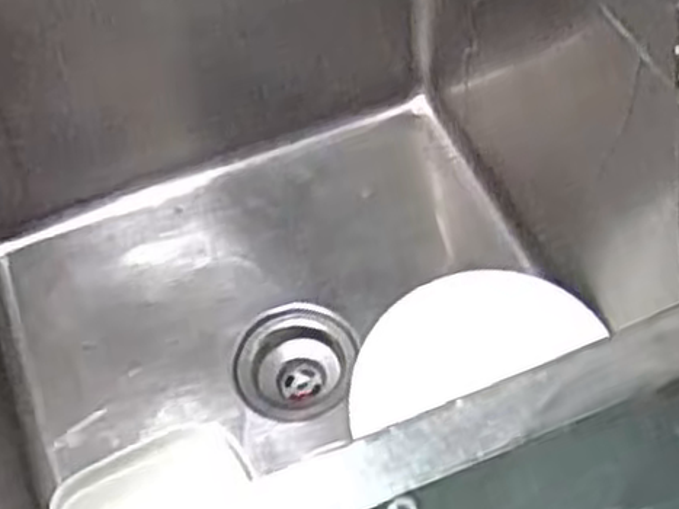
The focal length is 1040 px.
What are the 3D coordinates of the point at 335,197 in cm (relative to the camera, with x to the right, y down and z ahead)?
(-0.4, -5.7, 103.6)

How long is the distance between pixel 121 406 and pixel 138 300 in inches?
4.25

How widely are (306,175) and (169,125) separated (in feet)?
0.481

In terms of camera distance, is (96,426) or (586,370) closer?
(586,370)

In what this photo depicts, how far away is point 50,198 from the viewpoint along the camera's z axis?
1.057 m

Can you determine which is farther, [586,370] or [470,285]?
[470,285]

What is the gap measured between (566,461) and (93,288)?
0.606 meters

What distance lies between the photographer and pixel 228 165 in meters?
1.051

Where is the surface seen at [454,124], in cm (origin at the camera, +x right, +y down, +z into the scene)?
(12.1, -13.7, 109.1)

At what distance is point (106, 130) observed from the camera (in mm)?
1026

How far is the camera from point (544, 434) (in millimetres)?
523

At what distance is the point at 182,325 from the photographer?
0.977 m

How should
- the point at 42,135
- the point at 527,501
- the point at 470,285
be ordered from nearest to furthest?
the point at 527,501 → the point at 470,285 → the point at 42,135

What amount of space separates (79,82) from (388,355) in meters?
0.406

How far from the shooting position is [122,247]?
3.382 feet

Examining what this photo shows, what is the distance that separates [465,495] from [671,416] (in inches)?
4.37

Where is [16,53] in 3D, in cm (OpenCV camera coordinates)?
(-28.3, -17.7, 92.1)

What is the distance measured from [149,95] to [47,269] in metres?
0.200

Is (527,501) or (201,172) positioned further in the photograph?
(201,172)

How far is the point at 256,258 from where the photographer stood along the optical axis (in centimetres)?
100.5

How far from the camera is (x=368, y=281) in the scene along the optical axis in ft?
3.203

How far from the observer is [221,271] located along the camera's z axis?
1.001 metres

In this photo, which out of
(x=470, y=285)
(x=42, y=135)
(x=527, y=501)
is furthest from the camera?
(x=42, y=135)
